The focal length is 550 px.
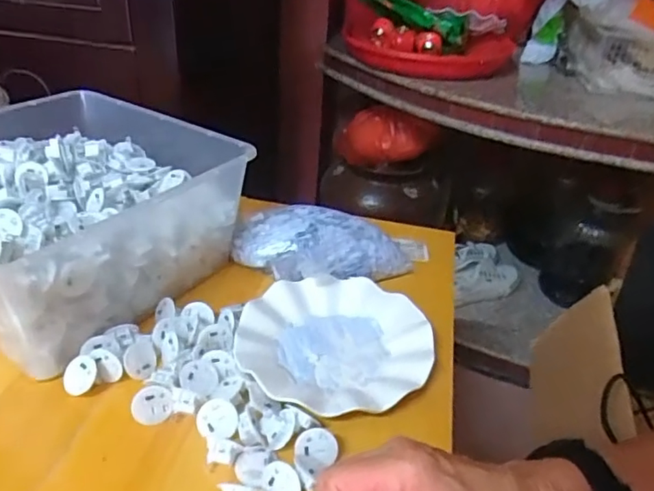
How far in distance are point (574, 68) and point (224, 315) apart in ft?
3.14

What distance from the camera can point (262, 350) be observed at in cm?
51.0

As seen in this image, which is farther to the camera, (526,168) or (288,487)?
(526,168)

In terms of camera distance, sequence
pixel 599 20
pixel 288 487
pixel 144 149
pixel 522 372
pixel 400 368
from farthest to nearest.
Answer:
pixel 522 372, pixel 599 20, pixel 144 149, pixel 400 368, pixel 288 487

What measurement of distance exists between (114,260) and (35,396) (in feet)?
0.43

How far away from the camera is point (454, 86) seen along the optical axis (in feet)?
3.48

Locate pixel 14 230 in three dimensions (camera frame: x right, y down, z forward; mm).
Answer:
(-262, -13, 459)

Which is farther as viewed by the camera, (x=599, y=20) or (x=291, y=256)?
(x=599, y=20)

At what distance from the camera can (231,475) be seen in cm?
41.6

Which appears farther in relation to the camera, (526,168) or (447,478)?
(526,168)

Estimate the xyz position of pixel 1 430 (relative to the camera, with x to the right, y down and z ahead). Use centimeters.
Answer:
(-26.4, 14.9, 44.2)

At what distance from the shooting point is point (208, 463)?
0.42m

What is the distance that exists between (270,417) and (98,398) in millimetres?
156

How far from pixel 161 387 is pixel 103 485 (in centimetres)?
8.1

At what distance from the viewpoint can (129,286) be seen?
1.672 feet

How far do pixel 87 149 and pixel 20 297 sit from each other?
0.841ft

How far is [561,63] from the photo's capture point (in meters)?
1.20

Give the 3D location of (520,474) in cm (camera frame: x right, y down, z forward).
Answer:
(10.8, 12.8, 30.5)

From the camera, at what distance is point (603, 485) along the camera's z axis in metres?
0.32

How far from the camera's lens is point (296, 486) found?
393 mm

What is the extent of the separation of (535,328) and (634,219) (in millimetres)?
322

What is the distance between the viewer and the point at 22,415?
1.484ft

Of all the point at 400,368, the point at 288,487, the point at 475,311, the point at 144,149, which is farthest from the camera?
the point at 475,311
